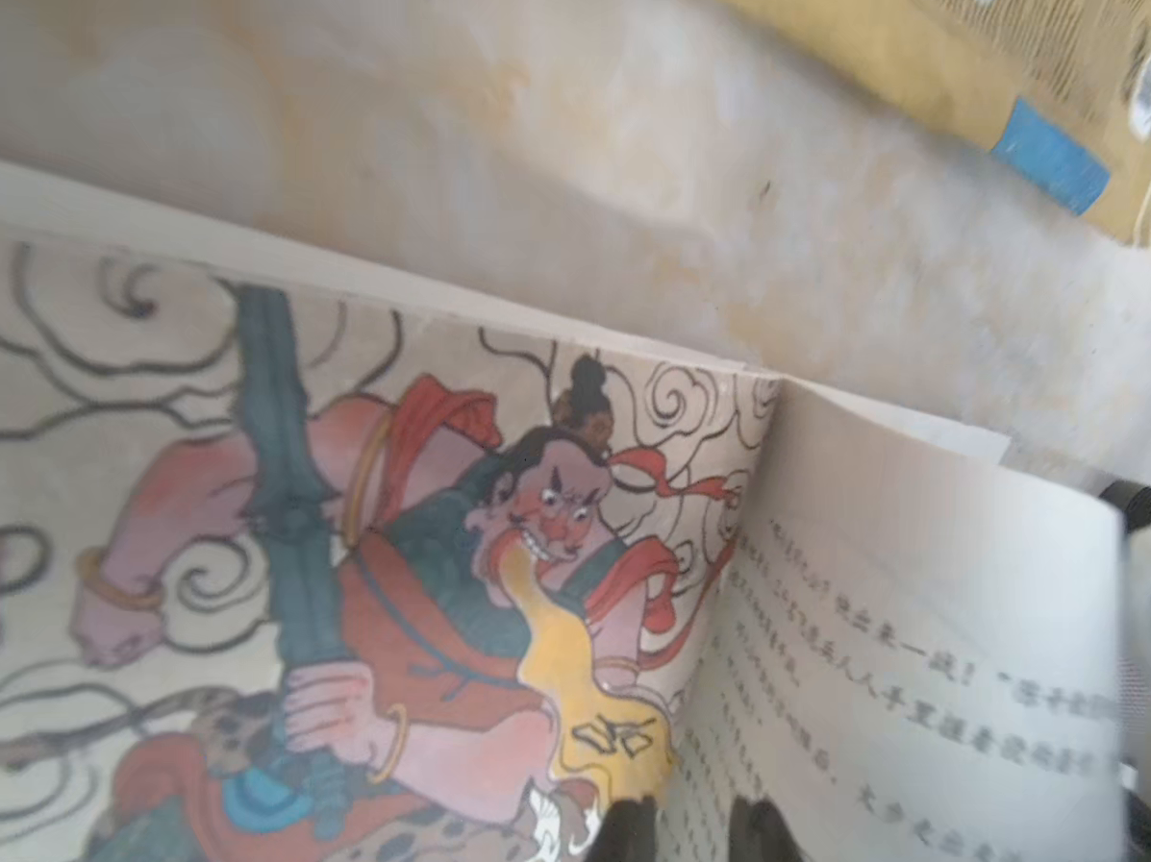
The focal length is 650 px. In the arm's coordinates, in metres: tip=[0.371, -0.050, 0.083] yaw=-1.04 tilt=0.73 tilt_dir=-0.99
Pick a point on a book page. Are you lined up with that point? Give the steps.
Book page: pixel (264, 572)
Going straight down, the gripper lands at: (470, 594)
Offset right in the picture ≈ -0.034 m
Offset up in the picture ≈ 0.021 m
Picture right, in the arm's axes = (cos(yaw), sin(yaw)) = (cos(-1.04), sin(-1.04)) = (0.506, -0.862)
Picture up, in the arm's axes = (-sin(yaw), cos(yaw)) = (0.862, 0.506)
Move = offset right · picture right + offset up · picture up = -0.034 · (0.506, -0.862) + 0.021 · (0.862, 0.506) = (0.001, 0.040) m
New position = tip + move = (0.371, -0.050) + (0.001, 0.040) = (0.372, -0.010) m
Distance to move = √(0.001² + 0.040²) = 0.040 m
Lined up (within 0.02 m)? 0.040 ≥ 0.02, so no
